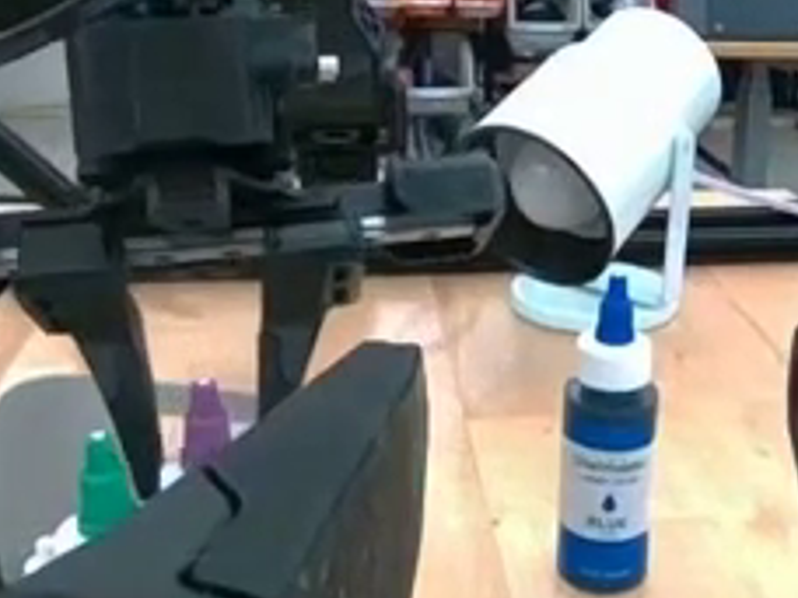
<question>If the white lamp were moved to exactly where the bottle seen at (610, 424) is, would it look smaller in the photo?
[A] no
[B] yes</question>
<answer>[A]</answer>
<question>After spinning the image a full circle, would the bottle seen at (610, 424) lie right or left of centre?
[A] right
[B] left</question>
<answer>[A]</answer>
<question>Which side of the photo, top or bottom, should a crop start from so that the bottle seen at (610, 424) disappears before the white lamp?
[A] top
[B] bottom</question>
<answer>[B]</answer>
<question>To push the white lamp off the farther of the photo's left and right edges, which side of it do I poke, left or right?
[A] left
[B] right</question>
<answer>[B]</answer>
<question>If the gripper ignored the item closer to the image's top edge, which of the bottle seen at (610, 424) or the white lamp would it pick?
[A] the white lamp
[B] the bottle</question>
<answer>[B]</answer>
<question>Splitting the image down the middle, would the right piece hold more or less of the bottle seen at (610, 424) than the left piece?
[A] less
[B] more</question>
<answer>[B]</answer>
